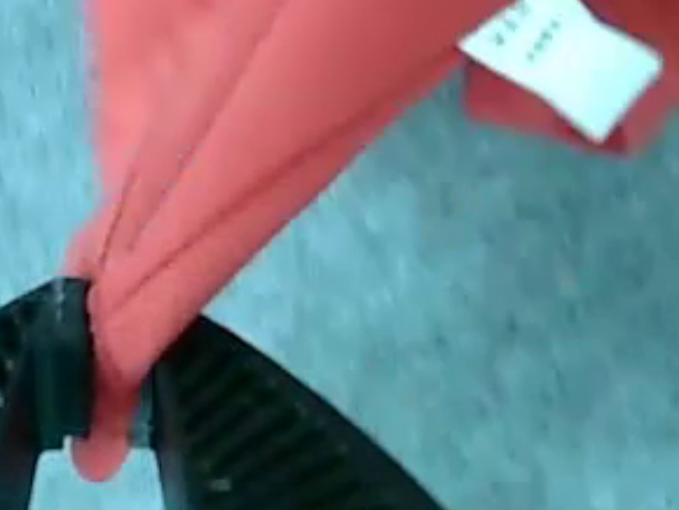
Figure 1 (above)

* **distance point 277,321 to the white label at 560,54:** 8cm
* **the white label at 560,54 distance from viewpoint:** 21cm
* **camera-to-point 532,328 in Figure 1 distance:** 24cm
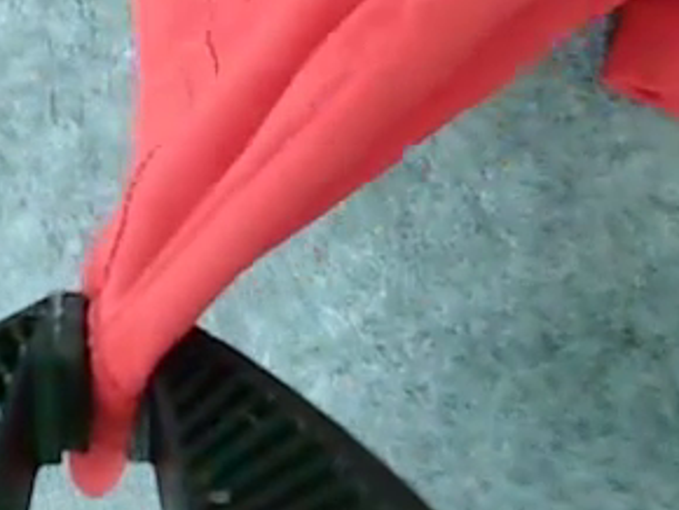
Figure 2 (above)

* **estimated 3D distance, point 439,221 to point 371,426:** 5cm
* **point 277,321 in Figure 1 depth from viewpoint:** 24cm
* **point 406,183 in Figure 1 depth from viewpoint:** 23cm
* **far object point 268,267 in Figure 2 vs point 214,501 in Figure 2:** point 268,267 in Figure 2
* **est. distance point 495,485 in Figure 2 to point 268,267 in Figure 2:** 6cm
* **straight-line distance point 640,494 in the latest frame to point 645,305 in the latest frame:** 4cm
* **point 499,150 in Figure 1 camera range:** 23cm
